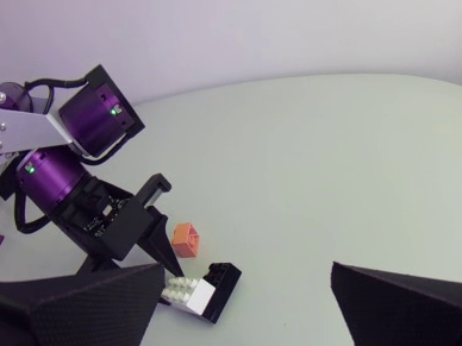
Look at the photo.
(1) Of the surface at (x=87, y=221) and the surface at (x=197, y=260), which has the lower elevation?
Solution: the surface at (x=197, y=260)
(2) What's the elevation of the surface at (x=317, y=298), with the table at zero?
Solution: 0.0 cm
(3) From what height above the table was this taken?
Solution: 26.1 cm
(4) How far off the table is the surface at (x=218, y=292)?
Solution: 3.0 cm
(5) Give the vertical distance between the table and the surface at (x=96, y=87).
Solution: 22.8 cm
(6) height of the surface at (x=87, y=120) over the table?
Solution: 21.1 cm
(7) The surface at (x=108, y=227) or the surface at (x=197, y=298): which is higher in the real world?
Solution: the surface at (x=108, y=227)
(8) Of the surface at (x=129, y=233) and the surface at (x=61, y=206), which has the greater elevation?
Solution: the surface at (x=61, y=206)
